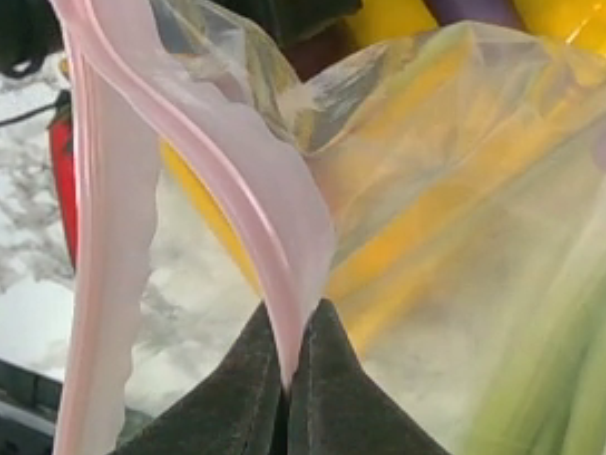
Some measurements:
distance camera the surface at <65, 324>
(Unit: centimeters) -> 66.2
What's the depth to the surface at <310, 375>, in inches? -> 4.2
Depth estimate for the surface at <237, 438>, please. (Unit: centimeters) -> 8.8
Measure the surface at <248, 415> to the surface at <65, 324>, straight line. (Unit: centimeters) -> 59.6
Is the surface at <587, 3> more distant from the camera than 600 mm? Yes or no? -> No.
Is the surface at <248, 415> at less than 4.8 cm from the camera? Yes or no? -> No.
